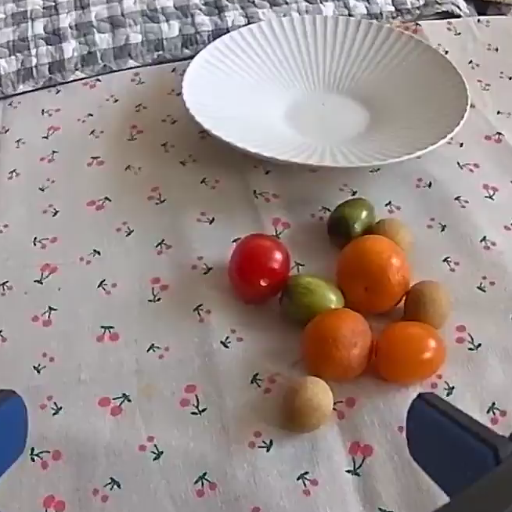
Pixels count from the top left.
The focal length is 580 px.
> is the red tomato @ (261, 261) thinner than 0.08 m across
Yes.
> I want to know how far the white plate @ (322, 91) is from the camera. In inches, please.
About 18.3 in.
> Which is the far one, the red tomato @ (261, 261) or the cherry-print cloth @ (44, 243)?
The cherry-print cloth.
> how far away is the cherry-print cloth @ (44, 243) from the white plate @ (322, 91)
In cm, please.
About 25.5 cm.
